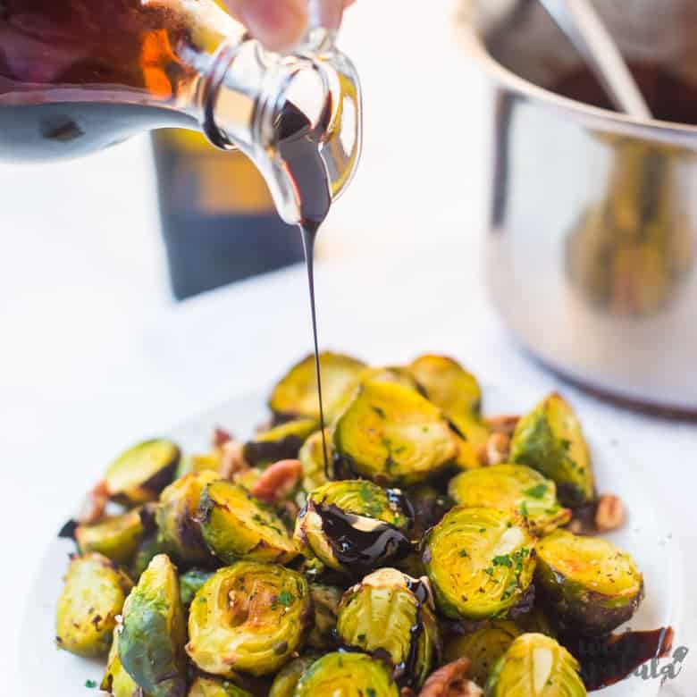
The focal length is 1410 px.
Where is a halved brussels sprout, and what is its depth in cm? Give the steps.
Pixel: (248, 618)
Endpoints: (189, 656), (306, 582)
Span in pixels = √((306 − 189)² + (656 − 582)²) = 138 px
True span ≈ 3.8 cm
Distance = focal length × true span / span in pixels = 1410 × 3.8 / 138 = 38.8 cm
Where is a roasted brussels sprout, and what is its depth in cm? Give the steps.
Pixel: (155, 631)
Endpoints: (155, 558), (156, 695)
Span in pixels = √((156 − 155)² + (695 − 558)²) = 137 px
True span ≈ 3.7 cm
Distance = focal length × true span / span in pixels = 1410 × 3.7 / 137 = 38.1 cm
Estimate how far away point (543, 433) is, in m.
0.445
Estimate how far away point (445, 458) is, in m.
0.433
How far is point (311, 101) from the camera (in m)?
0.388
